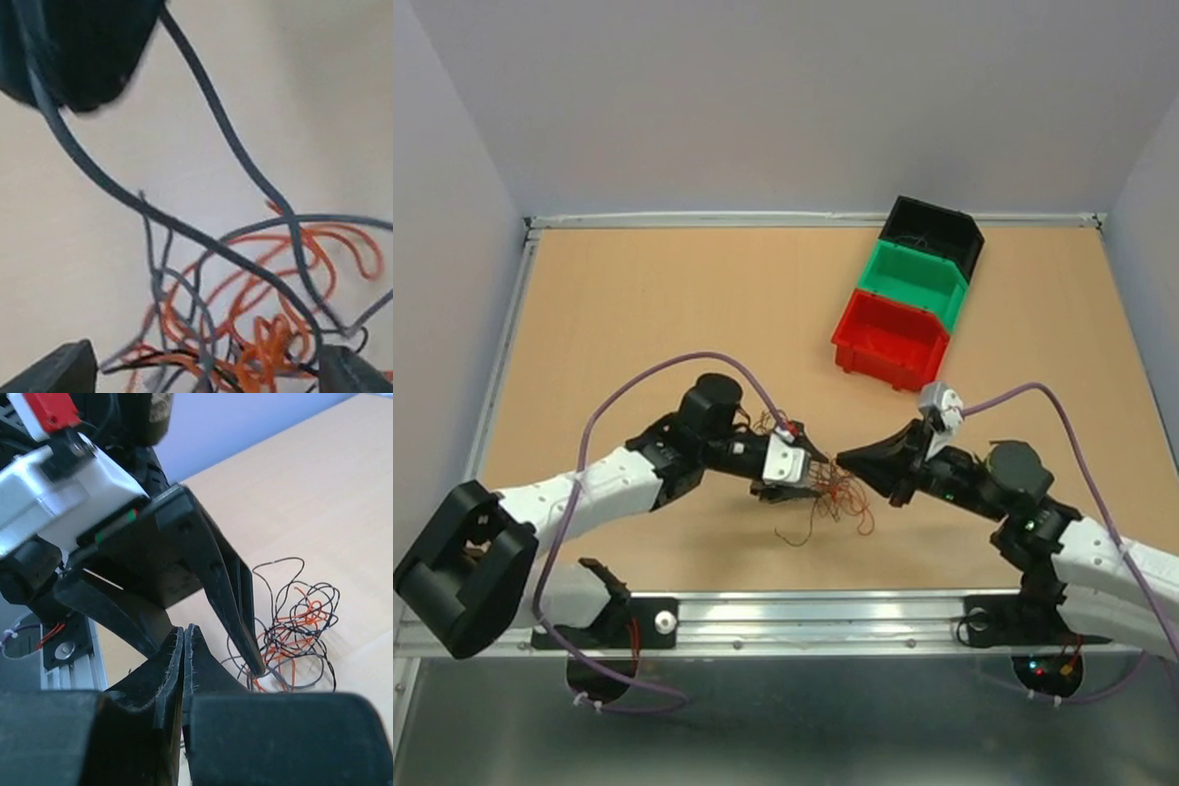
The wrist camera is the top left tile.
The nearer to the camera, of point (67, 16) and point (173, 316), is point (67, 16).
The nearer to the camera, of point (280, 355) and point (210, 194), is point (280, 355).
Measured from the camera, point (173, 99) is 33.0 centimeters away.
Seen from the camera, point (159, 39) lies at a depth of 35.1 centimeters.
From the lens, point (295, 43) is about 32.4 centimeters away.
